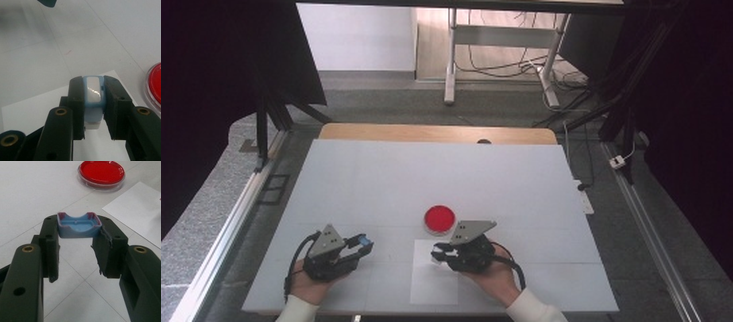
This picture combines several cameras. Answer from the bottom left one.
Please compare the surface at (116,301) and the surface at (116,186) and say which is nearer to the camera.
the surface at (116,301)
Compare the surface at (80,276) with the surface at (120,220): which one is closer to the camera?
the surface at (80,276)
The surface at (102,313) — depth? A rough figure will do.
0.13 meters
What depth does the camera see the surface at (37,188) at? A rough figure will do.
0.23 meters
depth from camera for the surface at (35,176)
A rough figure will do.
0.25 meters
